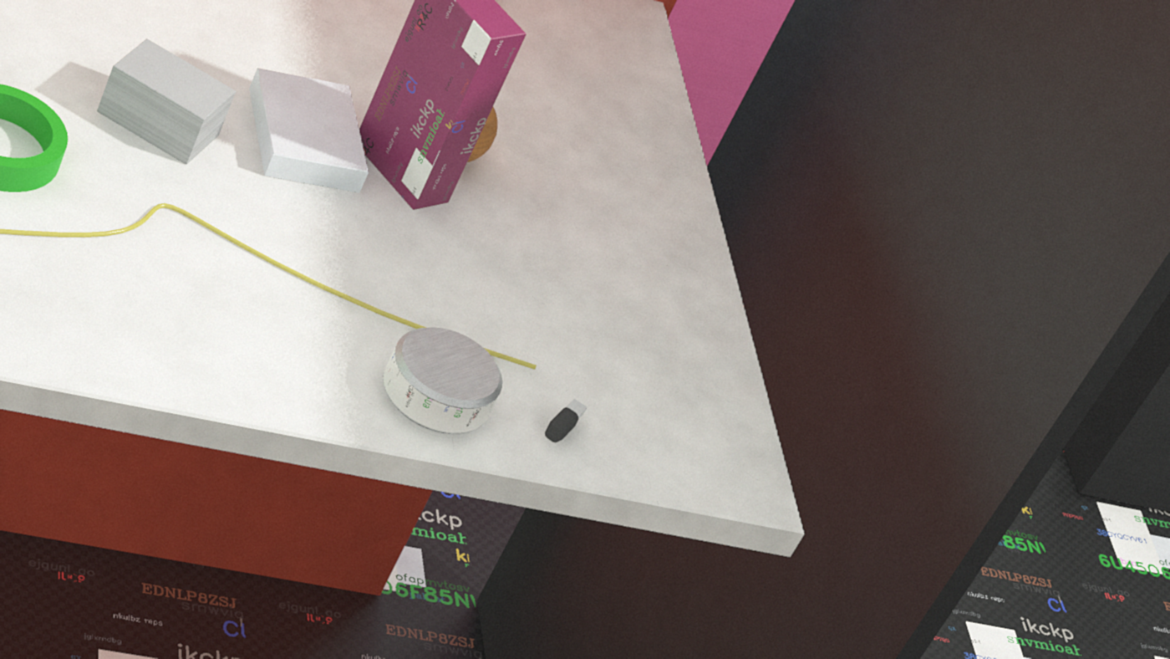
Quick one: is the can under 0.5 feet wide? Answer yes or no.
yes
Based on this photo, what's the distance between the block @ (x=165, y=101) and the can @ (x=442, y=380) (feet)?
1.1 feet
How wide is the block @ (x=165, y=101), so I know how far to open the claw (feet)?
0.3 feet
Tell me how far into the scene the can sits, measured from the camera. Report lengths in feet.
6.8 feet
